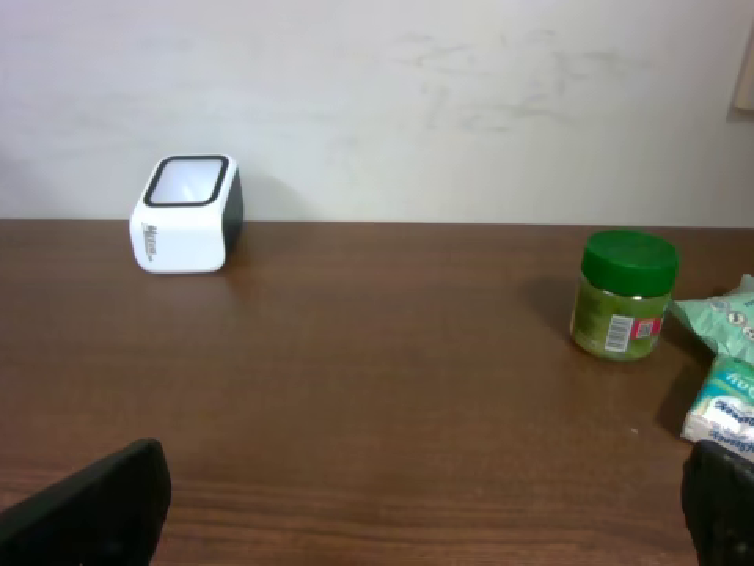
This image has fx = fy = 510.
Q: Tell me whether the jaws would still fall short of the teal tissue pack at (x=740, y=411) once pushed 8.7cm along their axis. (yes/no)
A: Yes.
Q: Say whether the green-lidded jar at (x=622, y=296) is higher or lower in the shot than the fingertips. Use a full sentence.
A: The green-lidded jar at (x=622, y=296) is higher in the shot.
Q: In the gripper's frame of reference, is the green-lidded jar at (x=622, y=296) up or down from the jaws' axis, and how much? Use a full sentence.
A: In gripper coordinates, the vertical correction needed to align with the green-lidded jar at (x=622, y=296) is 3.5in down.
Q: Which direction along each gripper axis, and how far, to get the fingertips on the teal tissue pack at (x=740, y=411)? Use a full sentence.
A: Using the gripper's own axes, the move from the fingertips to the teal tissue pack at (x=740, y=411) is 7.6in right, 5.0in down and 6.9in forward.
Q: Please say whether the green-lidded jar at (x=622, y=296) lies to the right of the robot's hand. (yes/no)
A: Yes.
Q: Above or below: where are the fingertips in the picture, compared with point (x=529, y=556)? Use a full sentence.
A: In the picture, the fingertips are above point (x=529, y=556).
